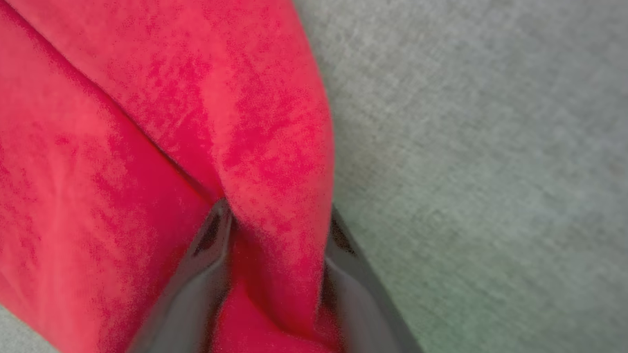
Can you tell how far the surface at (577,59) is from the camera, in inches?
3.3 in

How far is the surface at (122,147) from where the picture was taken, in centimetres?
10.0 cm

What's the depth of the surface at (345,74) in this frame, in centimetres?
8.6 cm

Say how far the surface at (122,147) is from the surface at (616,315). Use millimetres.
143 mm

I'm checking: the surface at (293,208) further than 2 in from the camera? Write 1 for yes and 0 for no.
1

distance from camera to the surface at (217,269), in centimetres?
8.0 cm

